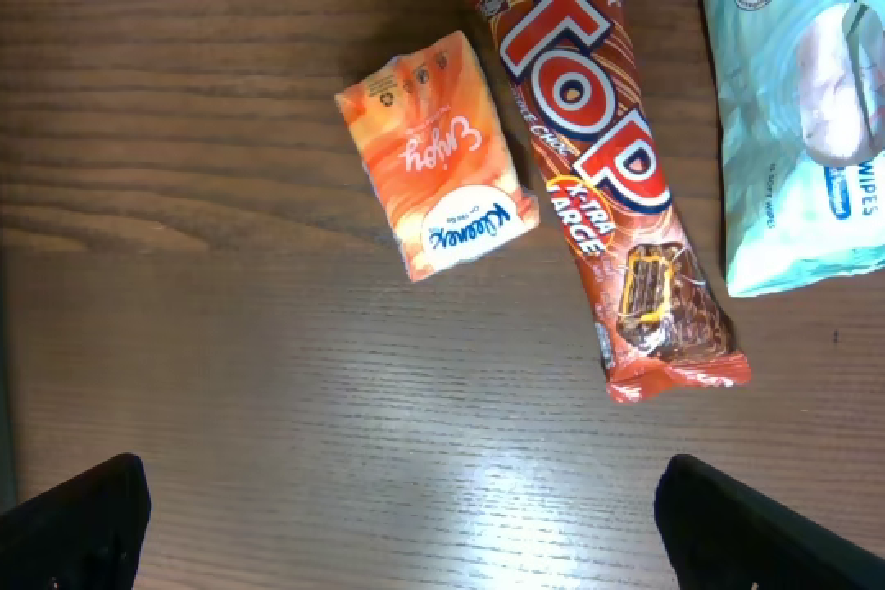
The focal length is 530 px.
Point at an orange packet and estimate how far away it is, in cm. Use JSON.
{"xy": [420, 115], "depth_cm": 18.3}
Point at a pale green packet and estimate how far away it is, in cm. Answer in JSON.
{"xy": [825, 222], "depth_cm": 16.5}
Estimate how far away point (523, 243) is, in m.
0.21
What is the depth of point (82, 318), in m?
0.25
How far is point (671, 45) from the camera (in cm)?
19.4
